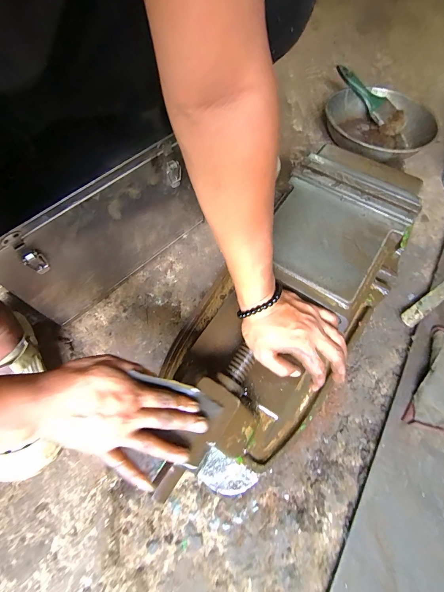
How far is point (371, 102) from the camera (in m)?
0.693
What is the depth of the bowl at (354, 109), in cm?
69.2
